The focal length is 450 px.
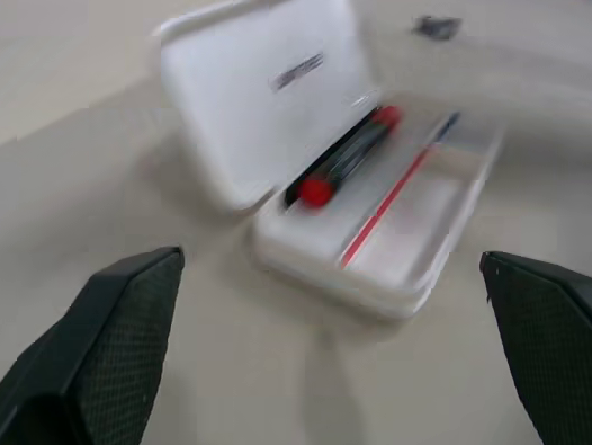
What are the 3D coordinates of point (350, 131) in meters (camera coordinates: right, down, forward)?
(0.035, -0.058, 0.284)

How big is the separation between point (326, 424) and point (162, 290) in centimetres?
8.3

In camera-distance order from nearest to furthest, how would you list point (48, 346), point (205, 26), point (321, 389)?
point (48, 346), point (321, 389), point (205, 26)

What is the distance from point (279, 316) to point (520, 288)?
0.350 feet

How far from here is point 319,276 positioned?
19.3 cm

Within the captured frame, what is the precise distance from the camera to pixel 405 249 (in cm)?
21.1

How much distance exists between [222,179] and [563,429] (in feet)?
0.527

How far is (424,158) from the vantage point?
0.903 feet

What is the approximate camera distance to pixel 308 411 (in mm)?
145

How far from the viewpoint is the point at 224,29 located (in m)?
0.209

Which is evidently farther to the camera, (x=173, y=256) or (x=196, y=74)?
(x=196, y=74)

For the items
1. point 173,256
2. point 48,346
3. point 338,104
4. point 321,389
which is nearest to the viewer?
point 48,346

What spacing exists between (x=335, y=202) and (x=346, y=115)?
8.0cm

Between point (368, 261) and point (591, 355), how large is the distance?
0.142 metres

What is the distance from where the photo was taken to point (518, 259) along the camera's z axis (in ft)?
0.296

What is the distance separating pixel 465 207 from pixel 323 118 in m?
0.100

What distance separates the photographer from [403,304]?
0.586 ft

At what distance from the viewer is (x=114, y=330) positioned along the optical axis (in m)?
0.066

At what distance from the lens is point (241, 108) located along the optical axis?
8.51 inches

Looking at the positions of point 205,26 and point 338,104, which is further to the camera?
point 338,104

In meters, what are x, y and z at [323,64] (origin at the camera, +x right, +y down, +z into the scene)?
(0.017, -0.097, 0.275)

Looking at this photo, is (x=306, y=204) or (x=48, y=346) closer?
(x=48, y=346)

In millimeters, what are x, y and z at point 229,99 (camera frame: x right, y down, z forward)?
(-31, -57, 209)
